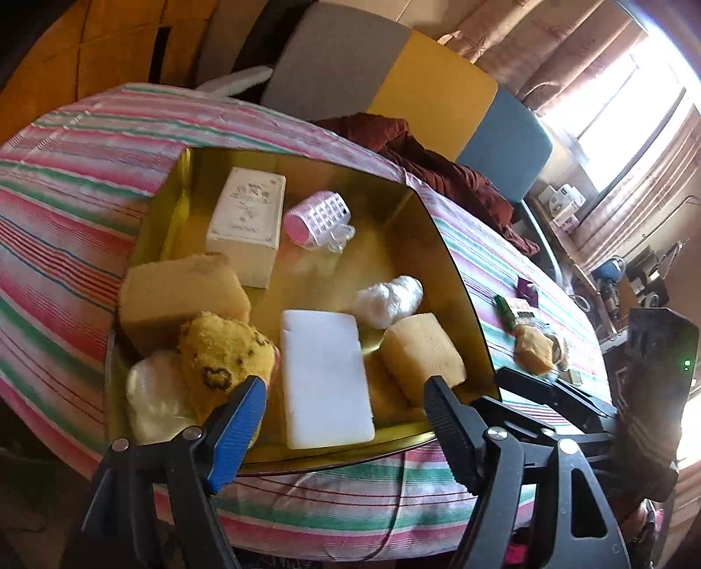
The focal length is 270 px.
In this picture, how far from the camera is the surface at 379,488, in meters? 0.166
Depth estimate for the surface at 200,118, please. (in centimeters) 31.6
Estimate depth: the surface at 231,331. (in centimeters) 12.1
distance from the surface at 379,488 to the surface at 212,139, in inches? 17.6
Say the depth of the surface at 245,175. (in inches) 8.1
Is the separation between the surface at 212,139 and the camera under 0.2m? No.
